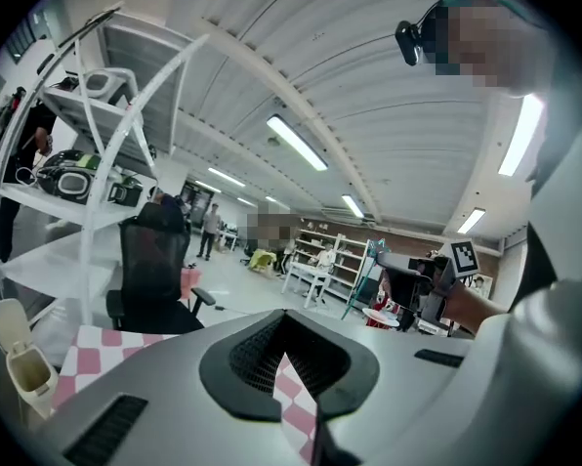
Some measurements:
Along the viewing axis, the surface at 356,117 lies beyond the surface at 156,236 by 0.71 m.
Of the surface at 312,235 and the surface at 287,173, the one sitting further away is the surface at 312,235.
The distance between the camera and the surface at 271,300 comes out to 2.66 m.
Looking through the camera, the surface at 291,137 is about 1.83 m away.
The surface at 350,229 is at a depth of 4.78 m.
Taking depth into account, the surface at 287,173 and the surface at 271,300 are 3.09 m apart.
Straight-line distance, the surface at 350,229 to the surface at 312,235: 1.29 m.
